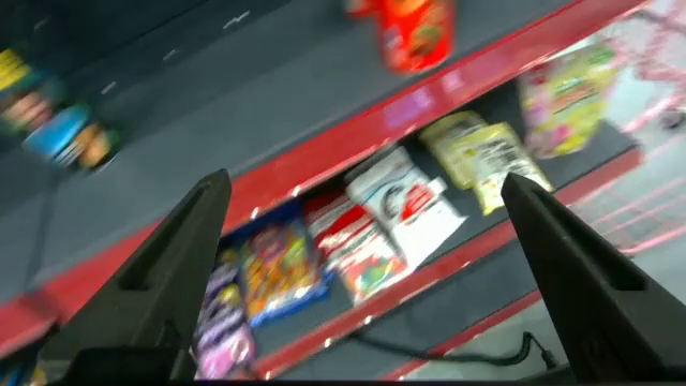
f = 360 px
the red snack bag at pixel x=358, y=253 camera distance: 69.1 centimeters
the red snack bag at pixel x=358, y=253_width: 13.5 centimeters
